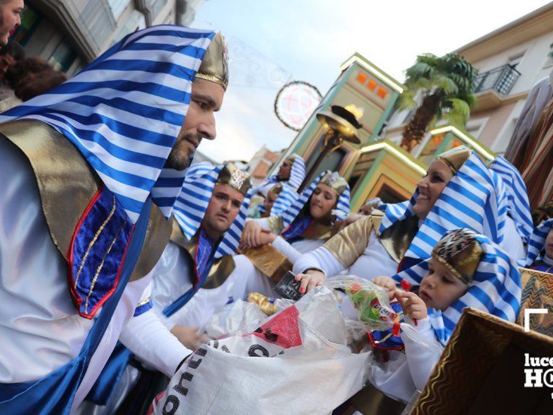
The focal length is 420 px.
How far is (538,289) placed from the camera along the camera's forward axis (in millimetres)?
2418

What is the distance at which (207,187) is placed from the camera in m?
3.23

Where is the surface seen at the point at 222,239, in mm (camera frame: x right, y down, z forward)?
(-432, 255, 3312)

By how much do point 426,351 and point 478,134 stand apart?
16855mm

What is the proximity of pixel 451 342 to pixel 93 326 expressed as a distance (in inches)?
48.2

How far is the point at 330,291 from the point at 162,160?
84 centimetres

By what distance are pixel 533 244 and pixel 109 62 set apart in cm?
343

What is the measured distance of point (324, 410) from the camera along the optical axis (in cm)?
140

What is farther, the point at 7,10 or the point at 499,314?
the point at 7,10

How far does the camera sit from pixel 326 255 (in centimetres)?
309

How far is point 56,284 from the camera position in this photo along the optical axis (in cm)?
133

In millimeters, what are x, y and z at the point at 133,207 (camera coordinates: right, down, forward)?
(-528, -1, 1540)

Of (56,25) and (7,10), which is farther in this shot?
(56,25)

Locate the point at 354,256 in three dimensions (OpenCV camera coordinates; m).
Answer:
(0.59, 0.37, 3.13)

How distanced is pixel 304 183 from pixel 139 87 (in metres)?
10.0

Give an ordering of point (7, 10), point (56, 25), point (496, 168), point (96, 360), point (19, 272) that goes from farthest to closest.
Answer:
point (56, 25) → point (496, 168) → point (7, 10) → point (96, 360) → point (19, 272)

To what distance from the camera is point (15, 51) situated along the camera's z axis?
5188 mm

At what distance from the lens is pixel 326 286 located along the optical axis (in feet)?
6.10

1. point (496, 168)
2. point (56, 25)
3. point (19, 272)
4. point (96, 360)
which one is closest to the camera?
point (19, 272)

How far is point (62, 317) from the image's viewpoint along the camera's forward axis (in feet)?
4.57

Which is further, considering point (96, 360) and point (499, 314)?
point (499, 314)

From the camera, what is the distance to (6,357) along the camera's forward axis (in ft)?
4.21

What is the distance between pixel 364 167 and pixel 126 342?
1001 centimetres
